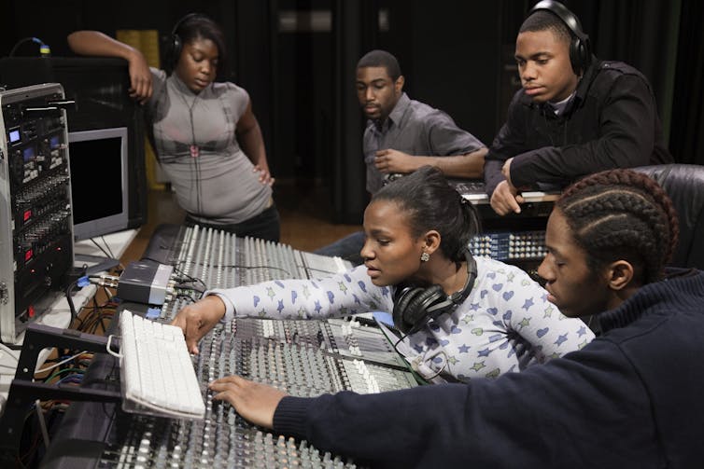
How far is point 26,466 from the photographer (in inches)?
55.7

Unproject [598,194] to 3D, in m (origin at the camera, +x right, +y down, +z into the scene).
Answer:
(0.39, -0.06, 1.18)

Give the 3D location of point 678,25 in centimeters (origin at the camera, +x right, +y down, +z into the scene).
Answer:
(209, -134, 481)

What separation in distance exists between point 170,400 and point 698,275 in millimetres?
790

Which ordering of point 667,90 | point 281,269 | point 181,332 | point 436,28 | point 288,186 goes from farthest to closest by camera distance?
point 288,186 > point 436,28 > point 667,90 > point 281,269 > point 181,332

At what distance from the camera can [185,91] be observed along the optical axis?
2.68 meters

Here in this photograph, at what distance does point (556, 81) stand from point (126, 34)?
570cm

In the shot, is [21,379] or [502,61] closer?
[21,379]

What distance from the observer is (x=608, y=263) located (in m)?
1.14

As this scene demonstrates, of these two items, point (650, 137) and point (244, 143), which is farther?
point (244, 143)

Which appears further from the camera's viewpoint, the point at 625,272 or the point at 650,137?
the point at 650,137

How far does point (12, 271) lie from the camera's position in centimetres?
152

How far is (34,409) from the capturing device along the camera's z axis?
1516 millimetres

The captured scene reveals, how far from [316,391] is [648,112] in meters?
1.45

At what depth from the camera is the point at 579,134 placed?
2301 mm

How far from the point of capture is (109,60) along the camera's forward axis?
234cm

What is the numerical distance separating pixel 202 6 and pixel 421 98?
8.14 feet

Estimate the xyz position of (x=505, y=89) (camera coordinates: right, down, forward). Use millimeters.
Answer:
(1214, -1144, 5945)

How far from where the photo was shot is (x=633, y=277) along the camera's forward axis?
114cm

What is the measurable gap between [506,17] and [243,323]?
15.8 ft

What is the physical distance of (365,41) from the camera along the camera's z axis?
570 cm

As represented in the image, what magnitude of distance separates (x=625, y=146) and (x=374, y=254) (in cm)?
101

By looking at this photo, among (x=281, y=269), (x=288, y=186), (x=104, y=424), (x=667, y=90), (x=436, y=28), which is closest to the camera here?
(x=104, y=424)
